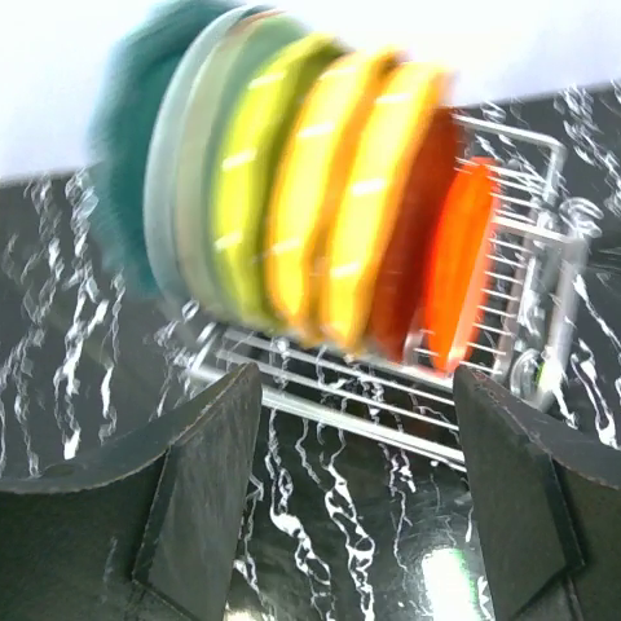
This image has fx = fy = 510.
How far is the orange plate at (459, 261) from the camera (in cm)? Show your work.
Physical size ≈ 13.6 cm
Edge pixels: (447, 372), (471, 161)
Size in the image = sqrt((471 - 447)^2 + (372 - 161)^2) = 212 px
Depth = focal length * physical size / size in the image = 510 * 13.6 / 212 = 32.7 cm
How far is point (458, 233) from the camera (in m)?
0.302
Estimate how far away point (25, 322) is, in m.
0.590
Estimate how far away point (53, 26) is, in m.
0.534
